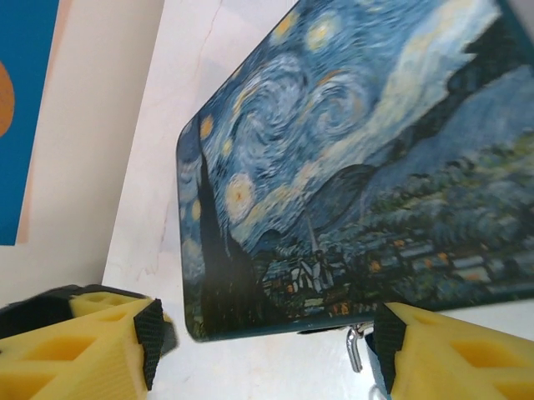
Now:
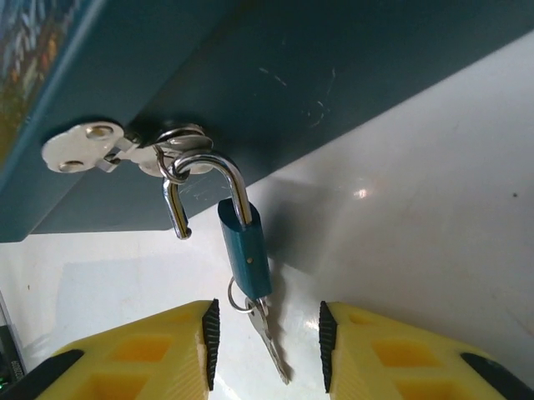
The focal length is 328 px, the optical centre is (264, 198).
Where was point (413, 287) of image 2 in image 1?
out of view
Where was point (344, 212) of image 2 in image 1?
hidden
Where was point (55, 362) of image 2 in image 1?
on the gripper
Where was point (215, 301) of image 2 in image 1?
on the gripper
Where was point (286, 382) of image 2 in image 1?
out of view
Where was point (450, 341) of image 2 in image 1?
on the gripper
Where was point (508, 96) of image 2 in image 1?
out of view
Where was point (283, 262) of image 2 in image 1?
hidden
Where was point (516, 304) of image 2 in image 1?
out of view
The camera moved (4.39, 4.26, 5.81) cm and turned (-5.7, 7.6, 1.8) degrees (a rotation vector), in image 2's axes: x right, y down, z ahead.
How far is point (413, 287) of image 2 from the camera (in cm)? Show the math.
In image 1: out of view, so can't triangulate
Depth by eye ≈ 8.3 cm
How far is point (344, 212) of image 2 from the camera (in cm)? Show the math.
In image 1: hidden, so can't triangulate
Depth by eye ≈ 9.8 cm
